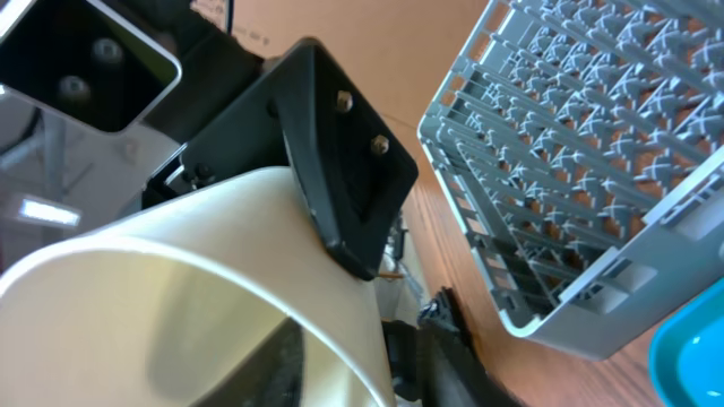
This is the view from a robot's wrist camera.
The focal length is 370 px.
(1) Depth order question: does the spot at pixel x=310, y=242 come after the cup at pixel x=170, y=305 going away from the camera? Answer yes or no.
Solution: no
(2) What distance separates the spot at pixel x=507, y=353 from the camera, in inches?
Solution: Maybe 19.5 inches.
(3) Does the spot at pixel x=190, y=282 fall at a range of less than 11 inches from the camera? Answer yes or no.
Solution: yes
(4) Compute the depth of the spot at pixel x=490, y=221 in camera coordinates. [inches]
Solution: Approximately 20.7 inches.
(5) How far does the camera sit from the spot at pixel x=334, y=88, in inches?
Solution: Looks like 4.6 inches.
